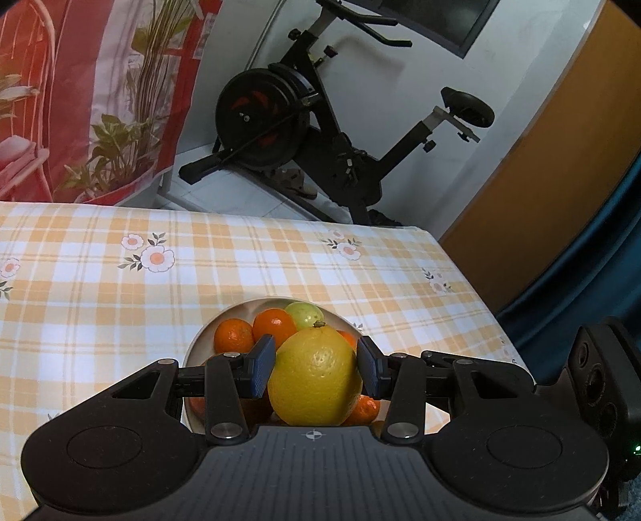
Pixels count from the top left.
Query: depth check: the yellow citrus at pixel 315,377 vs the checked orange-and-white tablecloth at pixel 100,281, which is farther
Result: the checked orange-and-white tablecloth
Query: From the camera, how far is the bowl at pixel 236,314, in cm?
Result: Estimated at 26.0 cm.
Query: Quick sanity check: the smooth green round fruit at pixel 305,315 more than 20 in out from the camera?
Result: Nope.
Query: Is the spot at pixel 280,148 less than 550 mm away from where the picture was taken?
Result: Nope.
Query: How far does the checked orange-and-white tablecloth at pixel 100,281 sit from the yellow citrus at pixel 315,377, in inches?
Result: 9.3 in
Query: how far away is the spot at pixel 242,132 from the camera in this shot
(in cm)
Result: Approximately 120.2 cm.
